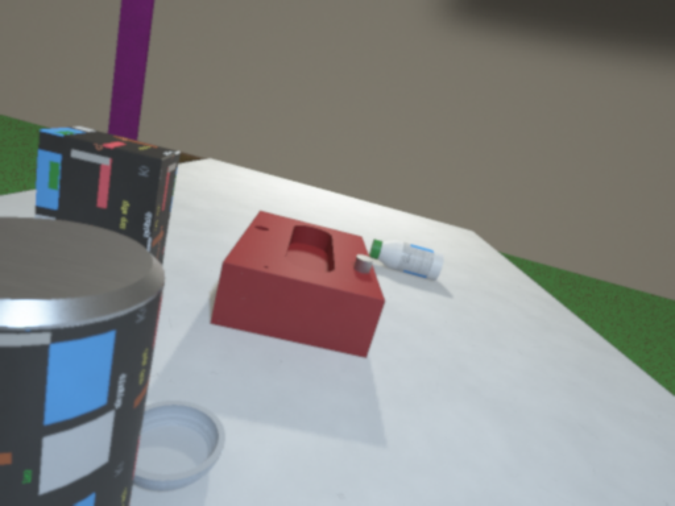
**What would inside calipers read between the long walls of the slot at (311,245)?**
4.7 cm

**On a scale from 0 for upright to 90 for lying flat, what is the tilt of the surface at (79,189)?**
0°

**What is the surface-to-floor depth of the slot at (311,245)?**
2.4 cm

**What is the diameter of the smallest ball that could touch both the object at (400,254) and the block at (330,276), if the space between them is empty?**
7.1 cm

